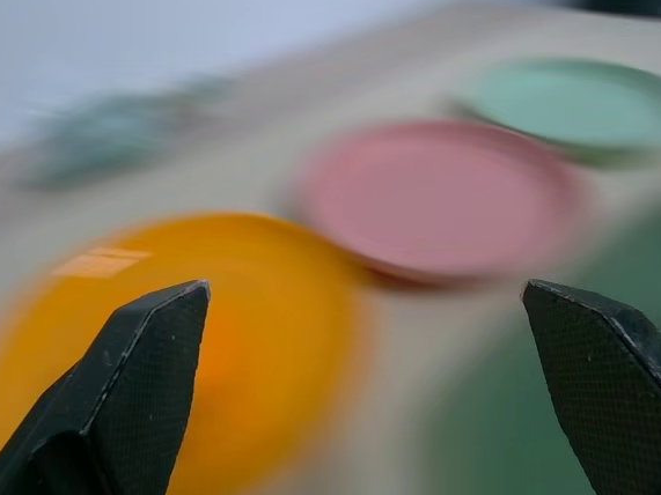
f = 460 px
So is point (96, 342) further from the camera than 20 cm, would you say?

nope

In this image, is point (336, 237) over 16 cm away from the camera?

yep

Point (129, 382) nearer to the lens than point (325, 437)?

yep

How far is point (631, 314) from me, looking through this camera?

approx. 7.4 cm

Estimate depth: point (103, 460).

approx. 5.8 cm

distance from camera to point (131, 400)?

approx. 6.5 cm

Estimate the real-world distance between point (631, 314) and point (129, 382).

approx. 7.9 cm

